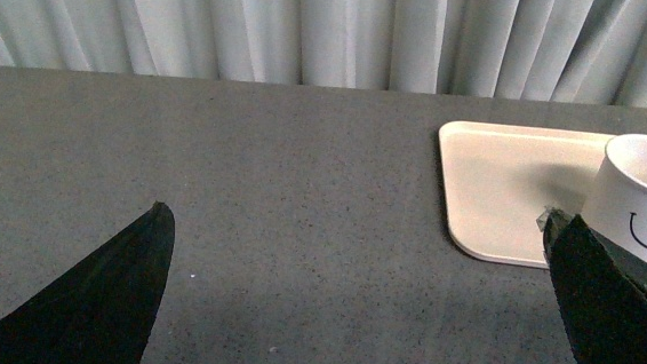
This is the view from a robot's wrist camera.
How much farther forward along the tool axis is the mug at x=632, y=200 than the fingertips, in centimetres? approximately 20.8 cm
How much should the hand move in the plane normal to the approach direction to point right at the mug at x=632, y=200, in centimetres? right: 24.9 cm and down: 16.7 cm
